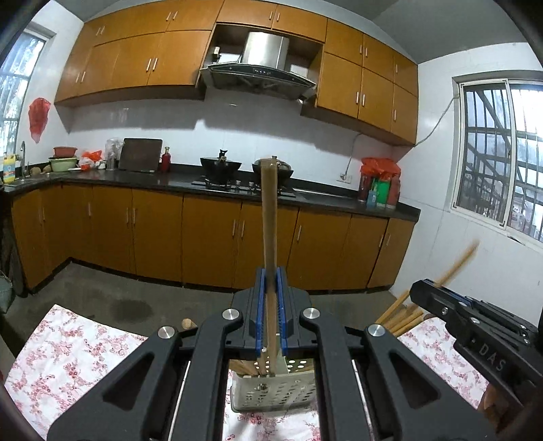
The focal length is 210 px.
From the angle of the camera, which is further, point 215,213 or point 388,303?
point 388,303

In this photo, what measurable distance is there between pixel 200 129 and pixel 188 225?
91.1 centimetres

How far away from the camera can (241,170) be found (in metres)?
1.789

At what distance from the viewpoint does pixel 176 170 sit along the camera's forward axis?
1691mm

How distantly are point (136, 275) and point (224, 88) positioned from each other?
5.697 feet

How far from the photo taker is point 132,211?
3.924 feet

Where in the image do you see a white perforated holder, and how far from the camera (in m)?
(271, 390), 0.201 m

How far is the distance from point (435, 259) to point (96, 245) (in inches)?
108.08

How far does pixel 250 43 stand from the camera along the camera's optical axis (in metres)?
1.222

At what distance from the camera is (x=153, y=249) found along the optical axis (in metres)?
1.300

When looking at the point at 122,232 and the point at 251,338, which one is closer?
the point at 251,338

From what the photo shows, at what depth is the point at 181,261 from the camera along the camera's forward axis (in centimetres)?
136.1

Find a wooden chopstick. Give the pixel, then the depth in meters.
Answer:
[269, 217], 0.100 meters

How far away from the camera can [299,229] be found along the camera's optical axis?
4.702 feet

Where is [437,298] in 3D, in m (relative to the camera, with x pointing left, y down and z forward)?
(-0.117, 0.055, 0.105)

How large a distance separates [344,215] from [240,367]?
1419mm

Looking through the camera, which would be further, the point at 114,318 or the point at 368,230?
the point at 368,230

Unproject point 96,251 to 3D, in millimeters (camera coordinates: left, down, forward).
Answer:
(1384, 251, 1220)

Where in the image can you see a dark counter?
[183,180]

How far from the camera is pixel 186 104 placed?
156.0cm
